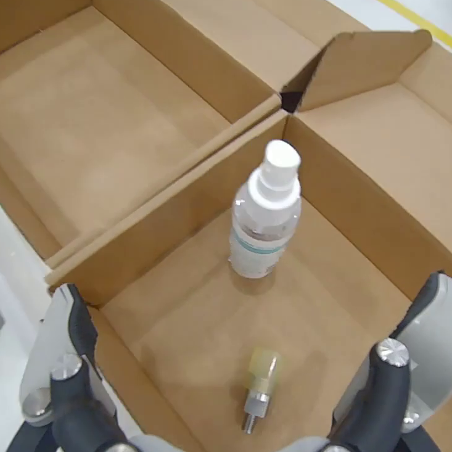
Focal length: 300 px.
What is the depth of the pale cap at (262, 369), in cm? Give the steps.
Actual size ≈ 3.1 cm
Edge pixels: (257, 391), (268, 349)
Size in pixels = sqrt((268 - 257)^2 + (391 - 349)^2) = 43 px
Distance = focal length * actual size / size in pixels = 300 * 3.1 / 43 = 21.6 cm
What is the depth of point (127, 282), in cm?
24.3
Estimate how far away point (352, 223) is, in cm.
24.9
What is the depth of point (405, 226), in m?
0.209
